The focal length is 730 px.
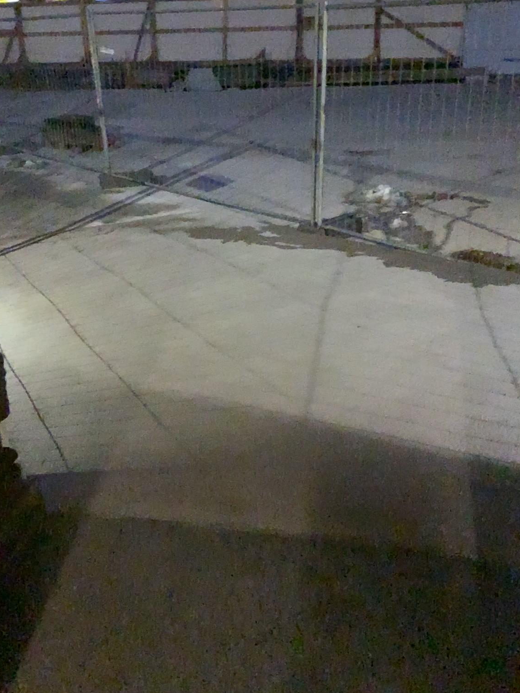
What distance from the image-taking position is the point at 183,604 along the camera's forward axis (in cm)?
201

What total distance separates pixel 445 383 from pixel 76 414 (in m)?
1.66

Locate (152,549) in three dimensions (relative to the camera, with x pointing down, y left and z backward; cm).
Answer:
(62, 33, -224)

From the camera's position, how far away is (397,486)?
2.55 metres

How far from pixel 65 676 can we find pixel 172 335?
249 cm

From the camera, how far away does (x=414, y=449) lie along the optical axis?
2809mm

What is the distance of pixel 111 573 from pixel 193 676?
0.48 metres

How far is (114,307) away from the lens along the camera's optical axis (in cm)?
461

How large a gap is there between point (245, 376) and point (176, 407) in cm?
44

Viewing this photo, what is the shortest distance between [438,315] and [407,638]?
8.83 ft

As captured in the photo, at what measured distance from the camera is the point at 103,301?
15.5 feet

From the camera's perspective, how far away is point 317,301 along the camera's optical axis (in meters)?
4.65

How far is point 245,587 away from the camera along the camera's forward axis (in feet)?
6.79

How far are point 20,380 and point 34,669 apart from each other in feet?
6.49

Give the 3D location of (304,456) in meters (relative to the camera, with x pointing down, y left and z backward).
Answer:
(0.42, -0.17, -2.78)

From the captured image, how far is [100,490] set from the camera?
2.57 metres

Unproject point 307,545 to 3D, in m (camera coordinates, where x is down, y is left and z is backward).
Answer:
(0.61, -0.14, -2.24)

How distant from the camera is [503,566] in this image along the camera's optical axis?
2.13m
